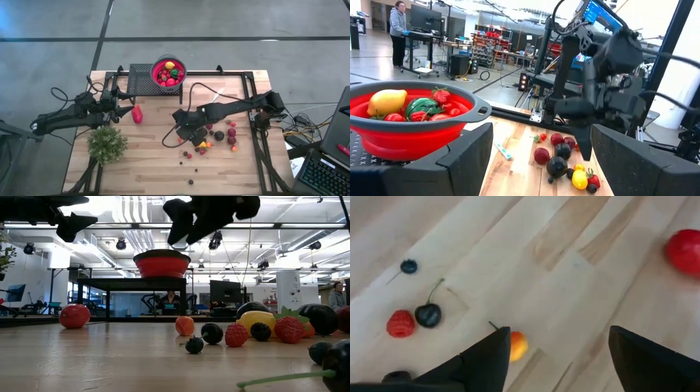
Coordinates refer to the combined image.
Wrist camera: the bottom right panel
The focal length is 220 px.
jaws-to-blueberry at (409,266) translation - 0.147 m left, then 0.011 m up, then 0.124 m forward.
the raspberry at (400,323) forward distance from tips along the tool axis - 0.087 m.
sideways alignment to the raspberry at (400,323) - 0.144 m left.
